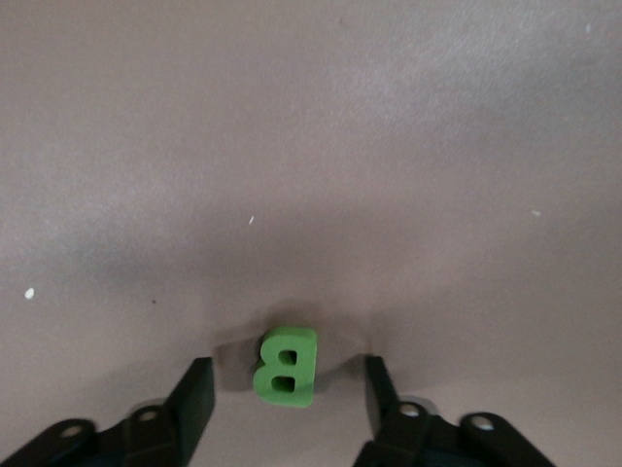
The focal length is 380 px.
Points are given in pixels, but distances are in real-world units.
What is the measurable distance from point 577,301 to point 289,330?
0.115m

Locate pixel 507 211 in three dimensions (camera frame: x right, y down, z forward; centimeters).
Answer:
(7.4, -0.9, 14.2)

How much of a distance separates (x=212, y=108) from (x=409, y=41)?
0.248 feet

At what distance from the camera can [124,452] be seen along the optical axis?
9.5cm

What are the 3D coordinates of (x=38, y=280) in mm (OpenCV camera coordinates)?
(-116, 19, 158)

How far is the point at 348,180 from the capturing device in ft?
0.468

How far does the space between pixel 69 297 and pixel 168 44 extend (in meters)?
0.111

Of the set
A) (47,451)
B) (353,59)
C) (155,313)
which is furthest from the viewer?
(155,313)

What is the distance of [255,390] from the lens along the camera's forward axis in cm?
15.2

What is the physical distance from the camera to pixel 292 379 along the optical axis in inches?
6.24

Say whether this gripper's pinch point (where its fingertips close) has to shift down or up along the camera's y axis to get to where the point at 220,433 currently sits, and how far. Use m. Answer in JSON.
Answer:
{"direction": "down", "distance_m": 0.029}

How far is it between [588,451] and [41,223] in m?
0.248

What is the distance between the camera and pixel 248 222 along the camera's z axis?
148 millimetres

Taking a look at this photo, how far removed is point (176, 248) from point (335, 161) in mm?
72

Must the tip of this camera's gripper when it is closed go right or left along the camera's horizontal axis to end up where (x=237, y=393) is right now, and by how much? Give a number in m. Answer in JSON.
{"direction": "left", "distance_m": 0.022}

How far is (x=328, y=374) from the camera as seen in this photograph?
0.519 ft

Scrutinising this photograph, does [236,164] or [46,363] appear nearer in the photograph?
[236,164]

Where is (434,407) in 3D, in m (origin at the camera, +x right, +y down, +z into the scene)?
(0.052, 0.073, 0.158)

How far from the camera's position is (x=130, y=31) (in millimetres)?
138

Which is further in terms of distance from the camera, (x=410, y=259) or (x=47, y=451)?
(x=410, y=259)

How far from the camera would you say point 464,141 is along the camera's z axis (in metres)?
0.138

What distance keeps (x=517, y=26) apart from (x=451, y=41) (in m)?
0.023

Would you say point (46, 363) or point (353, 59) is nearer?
point (353, 59)

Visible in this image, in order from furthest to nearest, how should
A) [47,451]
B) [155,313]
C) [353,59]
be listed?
[155,313] > [353,59] > [47,451]

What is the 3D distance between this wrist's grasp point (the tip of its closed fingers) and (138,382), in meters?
0.066

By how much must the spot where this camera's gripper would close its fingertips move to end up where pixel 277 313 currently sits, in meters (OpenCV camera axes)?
(-0.004, -0.028, -0.010)

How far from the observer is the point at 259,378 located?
15.0 cm
